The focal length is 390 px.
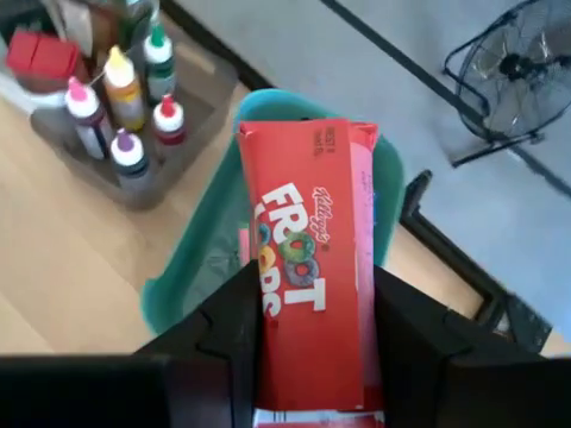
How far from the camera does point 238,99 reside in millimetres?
531

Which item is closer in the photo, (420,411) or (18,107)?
(420,411)

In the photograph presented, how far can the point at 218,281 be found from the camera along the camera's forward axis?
1.383 ft

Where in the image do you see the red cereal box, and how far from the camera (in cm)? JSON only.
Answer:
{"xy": [312, 257], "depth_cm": 8.6}

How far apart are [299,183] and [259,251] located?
18 mm

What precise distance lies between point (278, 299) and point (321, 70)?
1751mm

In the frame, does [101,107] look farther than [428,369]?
Yes

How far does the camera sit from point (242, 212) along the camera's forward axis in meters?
0.452

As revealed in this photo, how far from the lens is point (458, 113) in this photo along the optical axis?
1.761 m

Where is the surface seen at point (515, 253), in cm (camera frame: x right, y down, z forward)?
(93.3, 16.2, 157.8)

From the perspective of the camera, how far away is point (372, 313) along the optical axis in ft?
0.284

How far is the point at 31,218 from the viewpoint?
41.6 centimetres

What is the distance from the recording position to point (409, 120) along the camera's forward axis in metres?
1.693

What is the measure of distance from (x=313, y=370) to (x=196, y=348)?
0.105 ft

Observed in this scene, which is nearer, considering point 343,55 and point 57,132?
point 57,132

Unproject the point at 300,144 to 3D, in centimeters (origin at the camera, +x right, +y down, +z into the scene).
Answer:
(0.4, -1.7, 9.2)

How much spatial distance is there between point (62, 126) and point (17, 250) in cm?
14.4

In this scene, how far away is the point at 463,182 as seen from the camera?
64.70 inches
